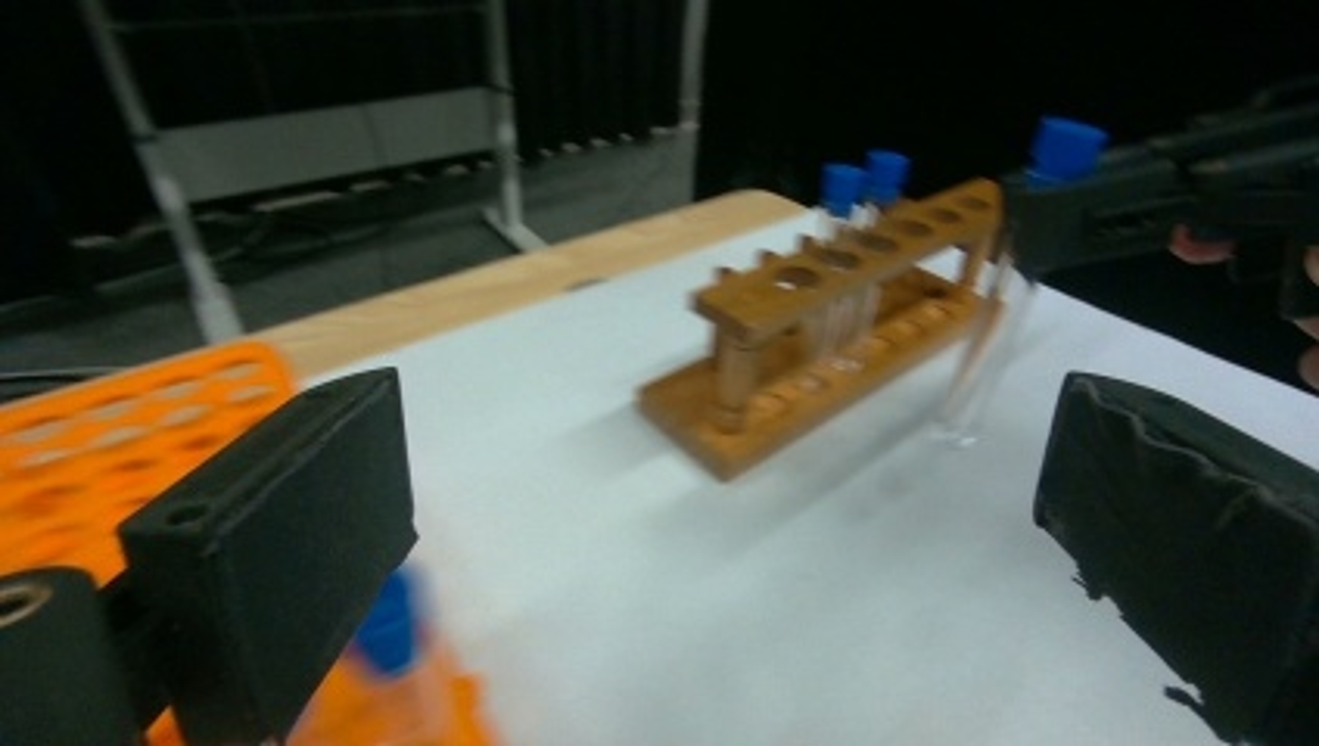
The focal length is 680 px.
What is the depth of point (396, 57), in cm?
185.6
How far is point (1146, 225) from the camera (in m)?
0.185
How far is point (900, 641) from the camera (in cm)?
25.1
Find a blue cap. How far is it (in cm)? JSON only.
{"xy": [1068, 141], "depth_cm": 18.8}
